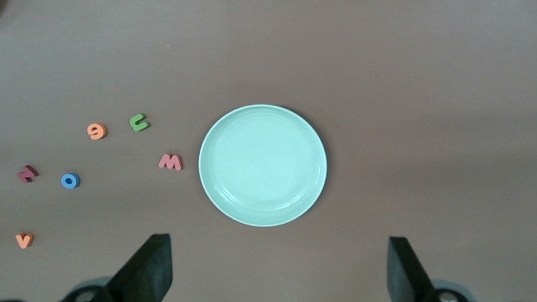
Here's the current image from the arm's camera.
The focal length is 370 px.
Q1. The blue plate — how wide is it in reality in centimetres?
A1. The blue plate: about 19.7 centimetres.

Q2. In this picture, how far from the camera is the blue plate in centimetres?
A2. About 59.0 centimetres.

